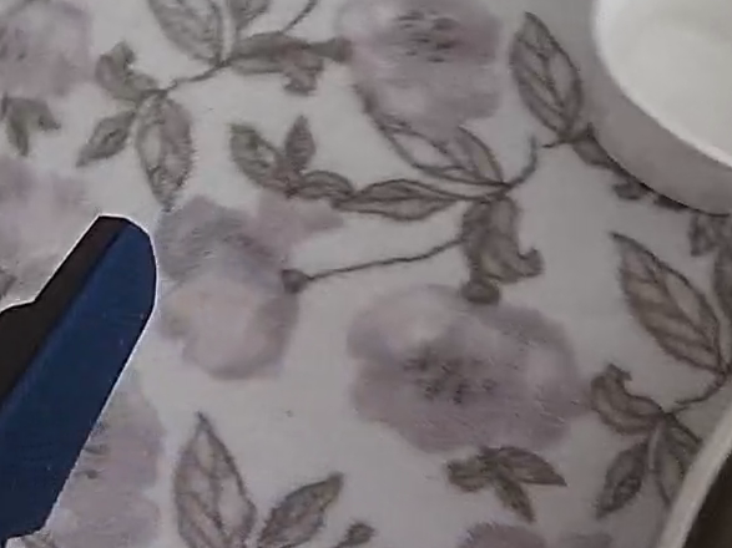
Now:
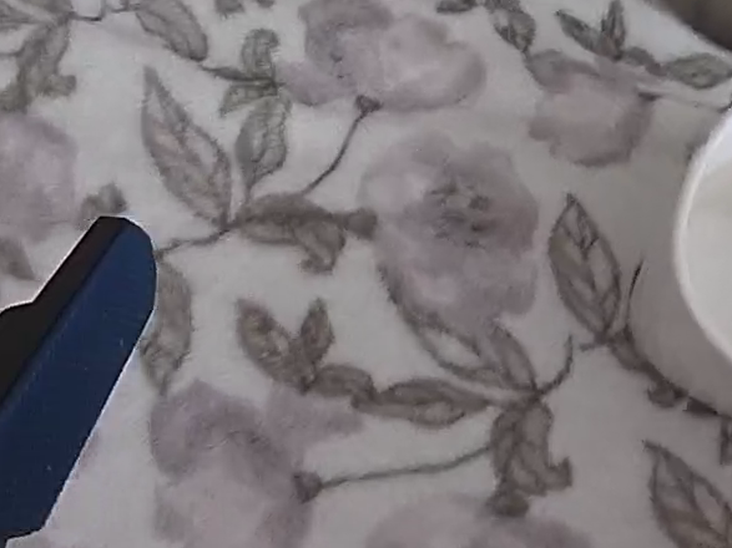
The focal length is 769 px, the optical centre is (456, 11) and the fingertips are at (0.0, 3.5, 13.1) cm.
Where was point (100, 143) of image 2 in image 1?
[111, 11]
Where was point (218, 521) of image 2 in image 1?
[216, 318]
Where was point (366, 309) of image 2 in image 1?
[342, 121]
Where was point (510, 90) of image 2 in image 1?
out of view
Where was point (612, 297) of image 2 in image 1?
[573, 100]
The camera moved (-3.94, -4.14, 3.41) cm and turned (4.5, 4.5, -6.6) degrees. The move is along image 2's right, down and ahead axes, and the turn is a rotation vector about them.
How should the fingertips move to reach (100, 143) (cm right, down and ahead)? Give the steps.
In image 1: (111, 11)
Lens distortion: too large to triangulate
Depth by eye ~ 24.6 cm
Right of the camera ~ -12.5 cm
Down from the camera ~ 4.6 cm
Offset = (right, down, depth) - fingertips = (-12.5, 4.6, 24.6) - (0.0, 3.5, 13.1) = (-12.5, 1.1, 11.5) cm
Between the fingers? no
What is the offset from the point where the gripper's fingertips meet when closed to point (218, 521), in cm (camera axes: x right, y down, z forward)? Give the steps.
In image 1: (216, 318)
Lens distortion: too large to triangulate
Depth by eye ~ 18.1 cm
Right of the camera ~ -7.0 cm
Down from the camera ~ 15.0 cm
Offset = (right, down, depth) - fingertips = (-7.0, 15.0, 18.1) - (0.0, 3.5, 13.1) = (-7.0, 11.5, 5.0) cm
Between the fingers? no
